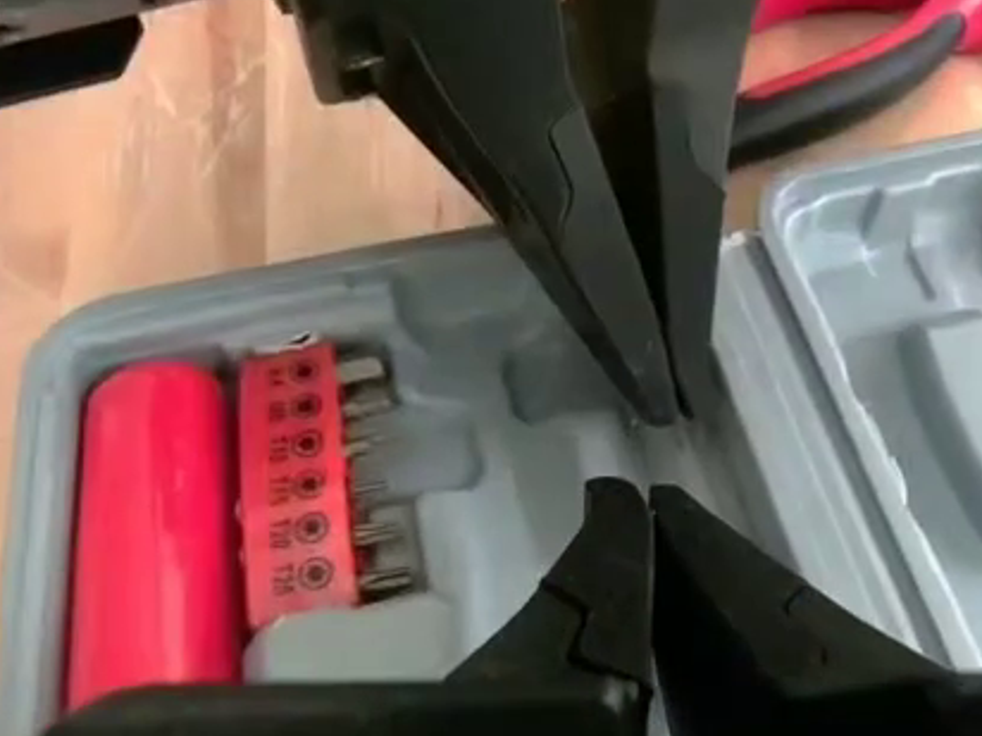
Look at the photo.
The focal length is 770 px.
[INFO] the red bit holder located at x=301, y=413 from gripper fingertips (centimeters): 6.4
